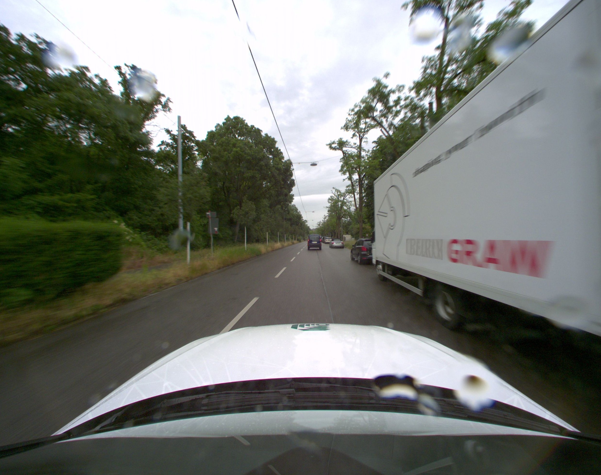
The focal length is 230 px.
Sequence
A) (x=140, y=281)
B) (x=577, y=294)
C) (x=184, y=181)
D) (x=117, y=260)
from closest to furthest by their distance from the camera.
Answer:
(x=577, y=294)
(x=117, y=260)
(x=140, y=281)
(x=184, y=181)

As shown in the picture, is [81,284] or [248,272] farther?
[248,272]

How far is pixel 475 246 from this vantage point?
2.87m

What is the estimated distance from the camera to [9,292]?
4181mm

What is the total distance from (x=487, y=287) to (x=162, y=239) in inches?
827

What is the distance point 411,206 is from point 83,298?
731cm

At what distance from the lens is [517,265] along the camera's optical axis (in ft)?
7.44

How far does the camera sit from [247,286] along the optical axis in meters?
7.57

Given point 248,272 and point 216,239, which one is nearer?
point 248,272

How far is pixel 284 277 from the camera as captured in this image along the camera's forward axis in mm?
8813

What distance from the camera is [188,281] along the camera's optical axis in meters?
9.01

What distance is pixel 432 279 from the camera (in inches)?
166

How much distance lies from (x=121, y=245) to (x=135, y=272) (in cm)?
264

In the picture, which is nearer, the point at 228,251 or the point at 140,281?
the point at 140,281

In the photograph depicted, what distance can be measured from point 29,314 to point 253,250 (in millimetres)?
15854

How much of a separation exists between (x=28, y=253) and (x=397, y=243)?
7354 mm

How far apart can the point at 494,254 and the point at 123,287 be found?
26.4 feet

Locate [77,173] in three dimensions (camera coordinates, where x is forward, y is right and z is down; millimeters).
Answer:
(13389, -12400, -3515)

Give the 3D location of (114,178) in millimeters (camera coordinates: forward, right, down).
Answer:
(16760, -13002, -4123)

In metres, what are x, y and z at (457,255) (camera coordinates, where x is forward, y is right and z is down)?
(3.24, 2.22, 0.25)

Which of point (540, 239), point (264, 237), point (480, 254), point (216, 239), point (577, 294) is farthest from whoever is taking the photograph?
point (264, 237)

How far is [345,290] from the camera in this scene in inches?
262

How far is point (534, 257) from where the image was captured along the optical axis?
2090mm
